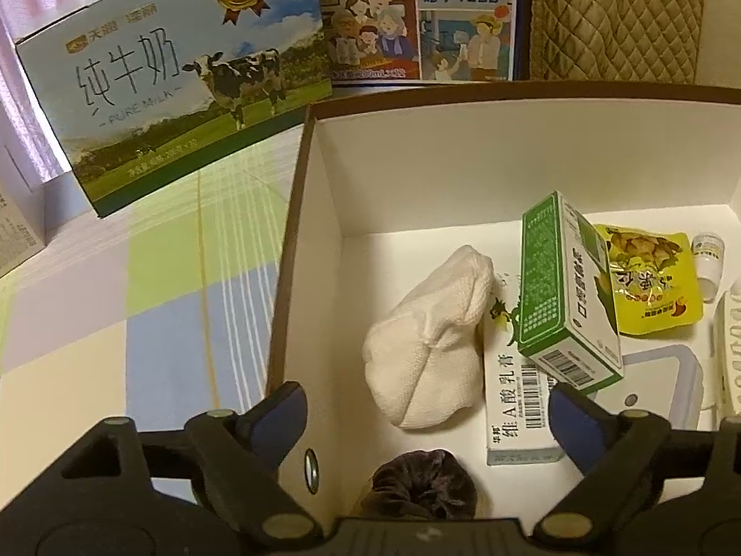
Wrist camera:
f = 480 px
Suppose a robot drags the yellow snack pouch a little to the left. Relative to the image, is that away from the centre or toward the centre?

Toward the centre

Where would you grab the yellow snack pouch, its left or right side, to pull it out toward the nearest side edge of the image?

Right

